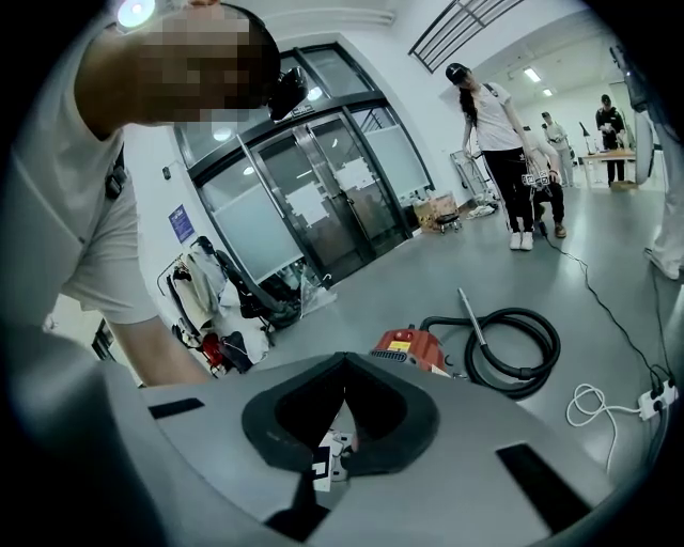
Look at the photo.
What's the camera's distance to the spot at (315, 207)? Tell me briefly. Around 2.20 metres.
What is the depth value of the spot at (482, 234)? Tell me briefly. Looks like 1.50 metres.
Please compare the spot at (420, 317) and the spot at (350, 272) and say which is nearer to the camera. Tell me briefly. Looks like the spot at (420, 317).
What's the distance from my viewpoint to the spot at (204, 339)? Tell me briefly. 1.51 metres or so.
